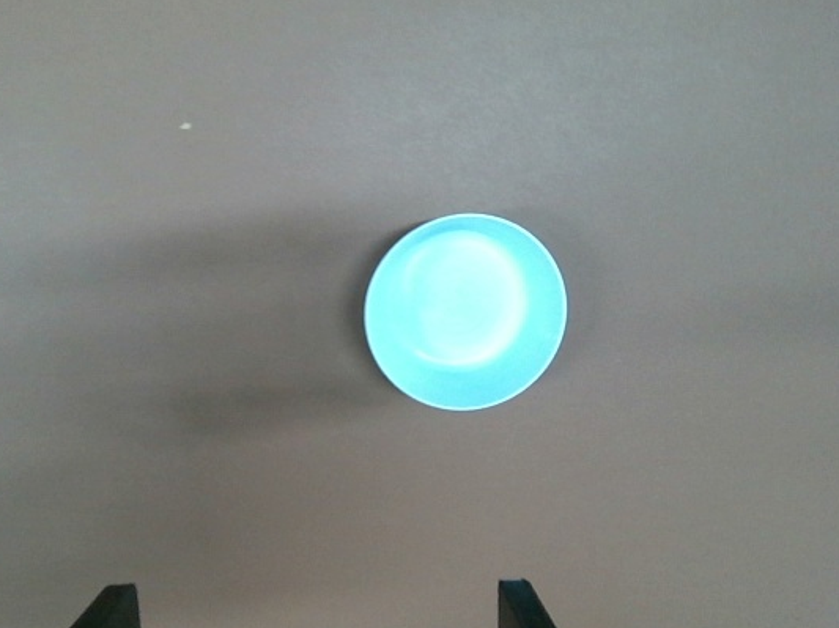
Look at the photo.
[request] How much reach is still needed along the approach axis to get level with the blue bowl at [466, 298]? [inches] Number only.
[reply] 9.8
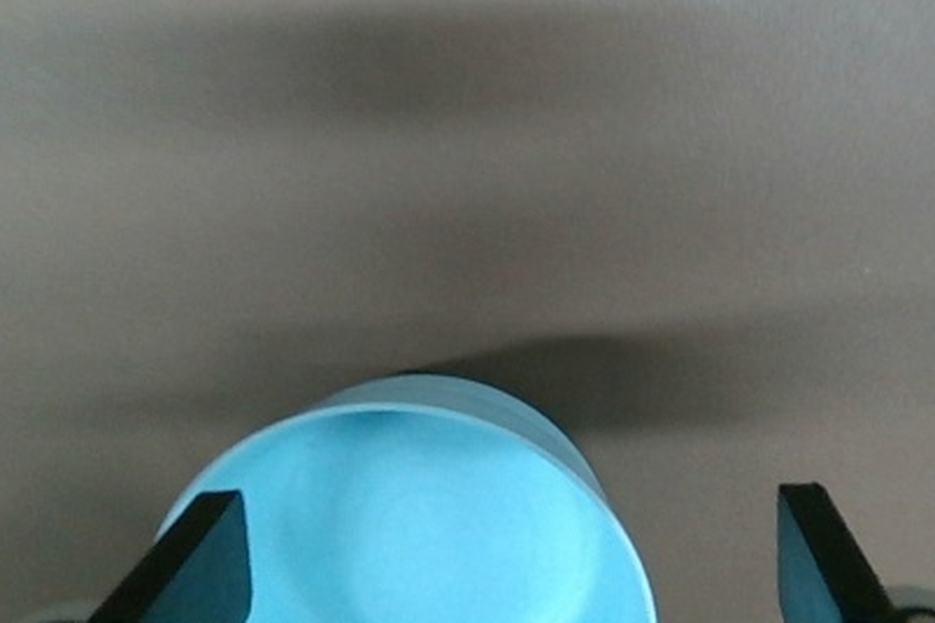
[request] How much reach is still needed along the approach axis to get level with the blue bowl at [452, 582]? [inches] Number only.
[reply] 3.2
